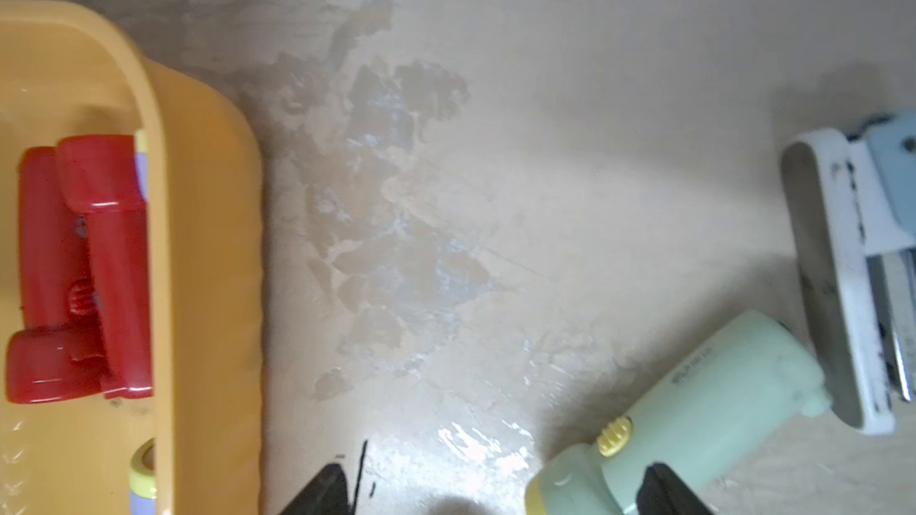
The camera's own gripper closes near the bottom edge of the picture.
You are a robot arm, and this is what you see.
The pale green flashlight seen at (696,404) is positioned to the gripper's right.
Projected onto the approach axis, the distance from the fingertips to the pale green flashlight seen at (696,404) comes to 5.4 centimetres.
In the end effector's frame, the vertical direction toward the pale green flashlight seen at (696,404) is down.
